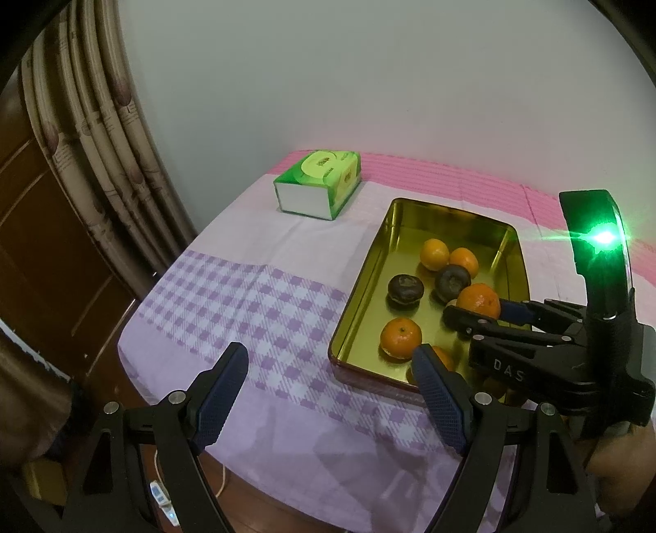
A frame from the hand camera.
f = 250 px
(1) The surface at (508, 411) — depth? Report lengths in inches. Leave out the unit.
Solution: 2.4
(2) Give the 3D distance separating the surface at (338, 425) and the surface at (508, 411). Report lengths in inches. Leave out the unit.
Solution: 6.3
(3) depth from camera for the surface at (483, 231)
Report lengths in inches. Leave out the unit.
Solution: 11.4
(4) Could you estimate how far the surface at (451, 417) is from the camera? Report lengths in inches. Leave out the unit.
Solution: 2.7
(5) Relative to the camera, is the surface at (206, 121) farther off than the surface at (373, 300)?
Solution: Yes
(6) The surface at (338, 425) and the surface at (348, 267): which one is nearer to the camera?
Solution: surface at (338, 425)
